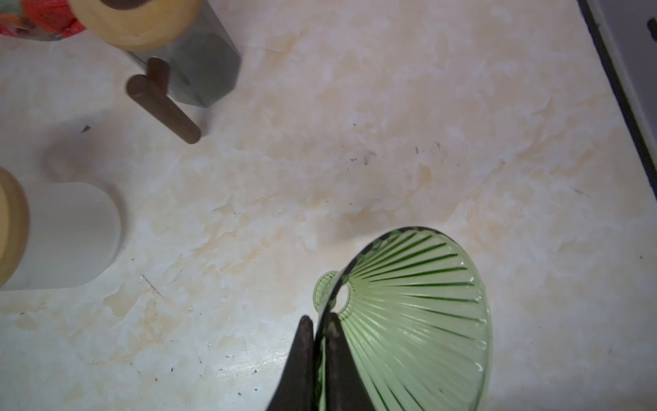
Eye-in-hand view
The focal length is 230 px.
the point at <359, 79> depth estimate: 25 centimetres
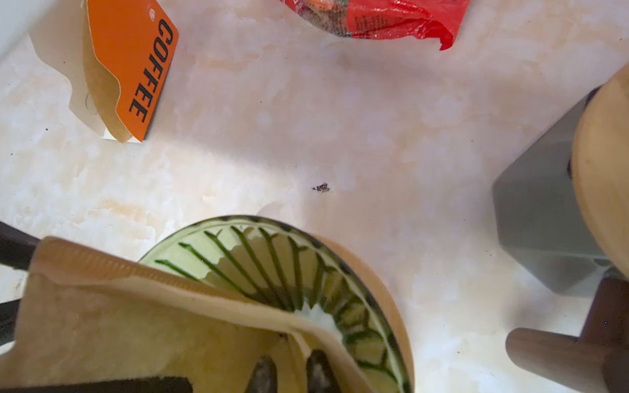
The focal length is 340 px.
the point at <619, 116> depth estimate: 13 centimetres
